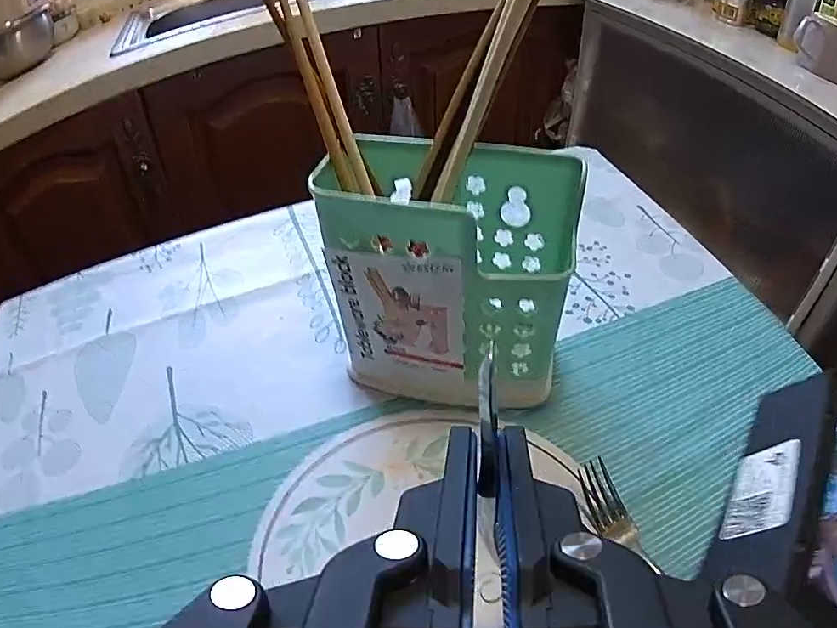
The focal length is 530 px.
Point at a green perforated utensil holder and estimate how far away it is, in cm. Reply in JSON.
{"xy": [433, 285], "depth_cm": 23.9}
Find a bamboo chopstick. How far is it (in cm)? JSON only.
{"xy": [334, 110], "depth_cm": 22.9}
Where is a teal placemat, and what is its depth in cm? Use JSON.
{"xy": [98, 600], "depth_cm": 19.9}
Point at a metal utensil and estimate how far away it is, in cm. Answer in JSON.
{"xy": [607, 512], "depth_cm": 25.9}
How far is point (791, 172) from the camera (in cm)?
55.3
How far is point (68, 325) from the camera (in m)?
0.33
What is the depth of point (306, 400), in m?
0.30
